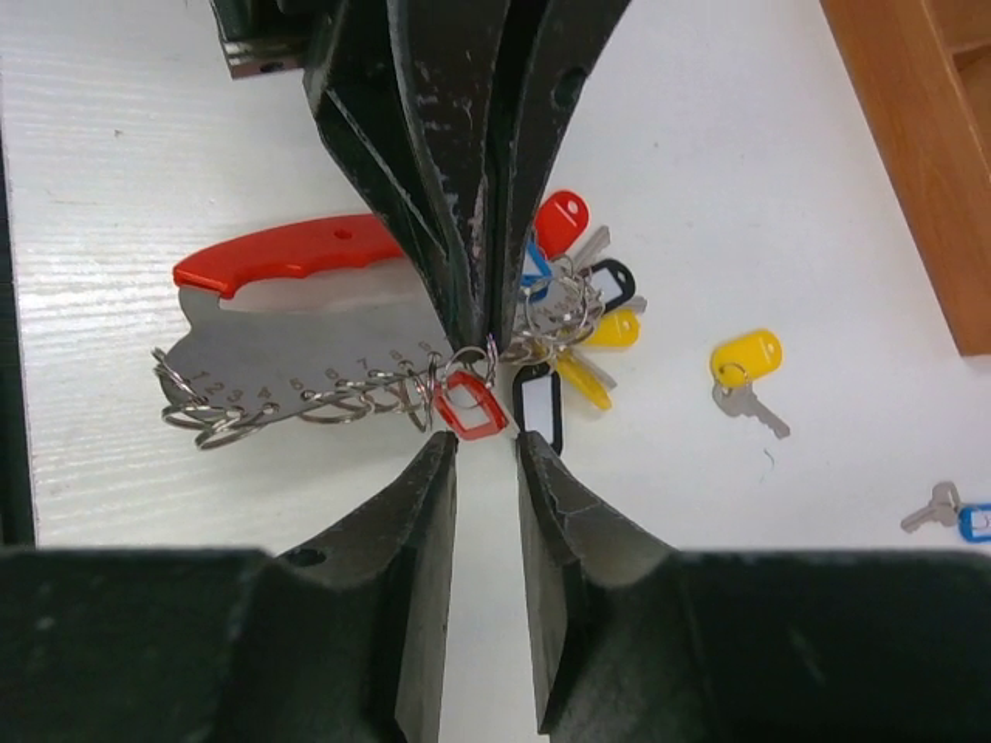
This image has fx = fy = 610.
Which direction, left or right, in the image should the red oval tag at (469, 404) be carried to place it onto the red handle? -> left
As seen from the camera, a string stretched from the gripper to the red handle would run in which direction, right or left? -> left
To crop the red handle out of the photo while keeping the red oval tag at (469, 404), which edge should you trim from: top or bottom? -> top
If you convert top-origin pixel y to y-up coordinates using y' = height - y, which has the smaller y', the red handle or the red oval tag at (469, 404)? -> the red oval tag
